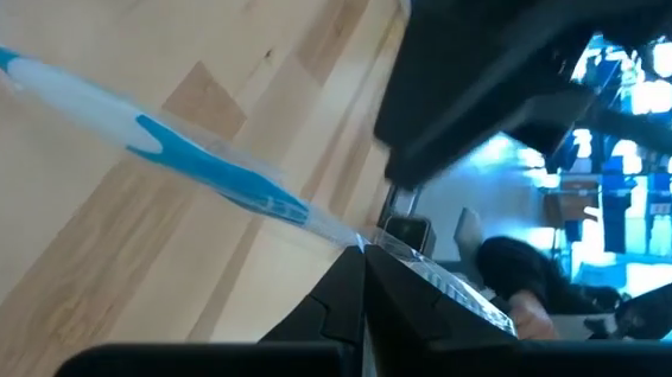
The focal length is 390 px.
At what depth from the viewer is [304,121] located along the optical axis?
11.89 inches

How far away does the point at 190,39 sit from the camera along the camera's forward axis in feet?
0.724

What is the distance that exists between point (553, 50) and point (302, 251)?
21.6cm

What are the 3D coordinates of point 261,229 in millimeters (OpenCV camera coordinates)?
(-51, 28, 264)

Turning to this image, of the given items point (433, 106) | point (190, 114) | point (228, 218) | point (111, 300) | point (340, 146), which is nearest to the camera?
point (433, 106)

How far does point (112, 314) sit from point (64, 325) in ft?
0.066

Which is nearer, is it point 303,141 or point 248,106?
point 248,106

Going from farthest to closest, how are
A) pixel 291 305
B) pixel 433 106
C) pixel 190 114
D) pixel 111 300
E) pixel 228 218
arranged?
1. pixel 291 305
2. pixel 228 218
3. pixel 190 114
4. pixel 111 300
5. pixel 433 106

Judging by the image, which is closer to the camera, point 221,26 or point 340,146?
point 221,26

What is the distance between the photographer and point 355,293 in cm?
7.5

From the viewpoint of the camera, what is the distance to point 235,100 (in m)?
0.247

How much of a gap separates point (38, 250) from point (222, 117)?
12.0 cm

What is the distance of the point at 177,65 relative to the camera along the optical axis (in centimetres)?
21.4

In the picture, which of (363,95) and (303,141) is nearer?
(303,141)

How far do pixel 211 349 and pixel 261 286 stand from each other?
0.238 meters

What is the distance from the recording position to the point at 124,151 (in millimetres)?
189

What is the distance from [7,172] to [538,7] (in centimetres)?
19.5

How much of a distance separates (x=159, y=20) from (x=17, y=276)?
0.465ft

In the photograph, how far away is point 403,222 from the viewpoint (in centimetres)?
37.3

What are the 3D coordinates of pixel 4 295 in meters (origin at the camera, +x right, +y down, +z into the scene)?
(-0.133, 0.043, 0.151)

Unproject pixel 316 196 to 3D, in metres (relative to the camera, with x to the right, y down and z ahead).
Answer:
(-0.016, 0.006, 0.313)

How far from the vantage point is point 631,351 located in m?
0.035

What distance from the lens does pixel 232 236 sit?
24.4 centimetres
